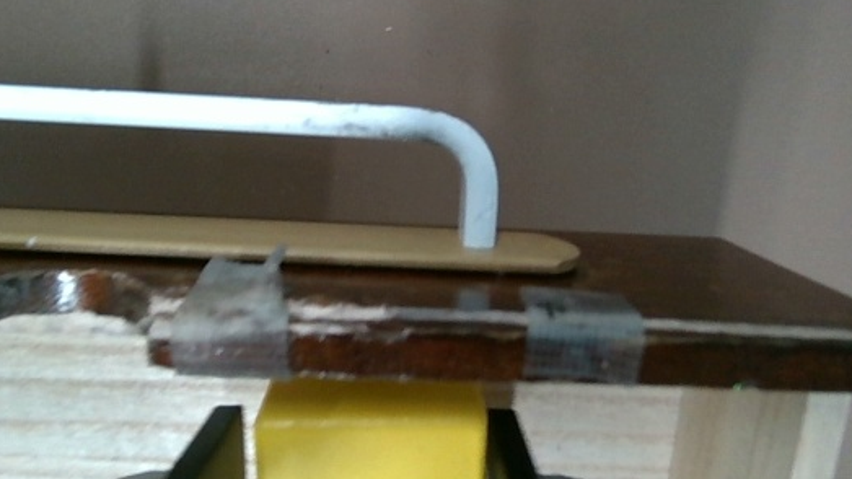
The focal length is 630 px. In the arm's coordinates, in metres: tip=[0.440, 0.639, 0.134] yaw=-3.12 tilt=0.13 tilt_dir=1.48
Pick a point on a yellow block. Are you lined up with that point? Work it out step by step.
Yellow block: pixel (368, 465)
Spot straight below the gripper: (369, 440)
Error right in the picture: about 0.002 m
Error up in the picture: about 0.018 m (measured parallel to the ground, though from here the point appears below the landing spot)
Picture right, in the arm's axes = (cos(yaw), sin(yaw)) = (cos(-3.12), sin(-3.12)) = (-1.000, -0.022)
Picture up, in the arm's axes = (-sin(yaw), cos(yaw)) = (0.022, -1.000)
Move = error right * picture right + error up * picture up = 0.002 * (-1.000, -0.022) + 0.018 * (0.022, -1.000) = (-0.002, -0.018) m
Goal = tip + move = (0.440, 0.639) + (-0.002, -0.018) = (0.438, 0.621) m
Distance to move = sqrt((-0.002)^2 + (-0.018)^2) = 0.018 m
Lined up (within 0.02 m)? 0.018 < 0.02, so yes
